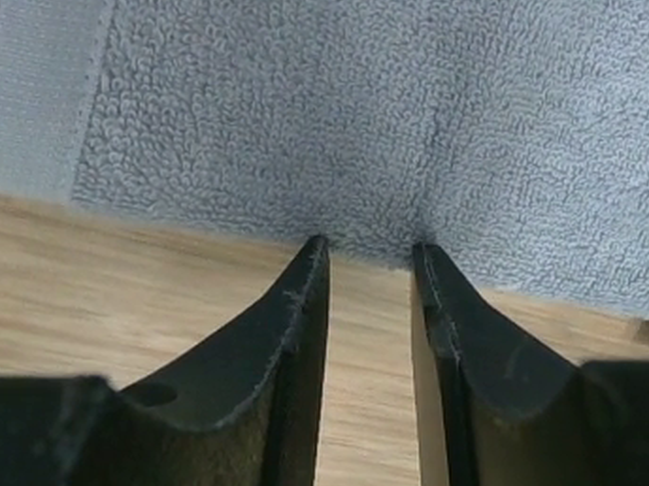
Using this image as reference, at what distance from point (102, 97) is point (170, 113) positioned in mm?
11

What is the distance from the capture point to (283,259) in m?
0.153

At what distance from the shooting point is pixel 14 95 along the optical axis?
0.126 meters

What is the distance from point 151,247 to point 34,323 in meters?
0.029

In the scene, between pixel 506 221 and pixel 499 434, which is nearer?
pixel 499 434

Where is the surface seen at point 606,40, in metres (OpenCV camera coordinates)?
(0.053, -0.038, 0.132)

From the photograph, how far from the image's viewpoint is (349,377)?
0.174 meters

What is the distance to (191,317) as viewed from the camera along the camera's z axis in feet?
0.520

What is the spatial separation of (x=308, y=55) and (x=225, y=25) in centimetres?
1.5

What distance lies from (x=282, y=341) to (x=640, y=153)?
0.093 m

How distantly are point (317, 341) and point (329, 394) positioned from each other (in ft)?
0.207

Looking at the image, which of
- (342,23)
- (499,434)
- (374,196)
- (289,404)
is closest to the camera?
(499,434)

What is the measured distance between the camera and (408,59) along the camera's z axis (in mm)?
130

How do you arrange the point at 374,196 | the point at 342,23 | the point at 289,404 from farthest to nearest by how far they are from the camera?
the point at 374,196, the point at 342,23, the point at 289,404

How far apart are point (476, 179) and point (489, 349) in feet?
0.203

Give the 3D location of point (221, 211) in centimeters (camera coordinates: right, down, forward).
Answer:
(-1.9, -0.6, 14.4)

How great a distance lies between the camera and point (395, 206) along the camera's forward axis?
0.147 meters

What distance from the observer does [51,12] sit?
11.9 cm

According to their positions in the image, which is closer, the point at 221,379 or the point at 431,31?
the point at 221,379

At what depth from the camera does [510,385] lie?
0.078 metres

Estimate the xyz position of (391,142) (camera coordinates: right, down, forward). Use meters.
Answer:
(0.013, -0.019, 0.139)

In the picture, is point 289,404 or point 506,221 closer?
point 289,404

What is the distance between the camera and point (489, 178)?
146 millimetres
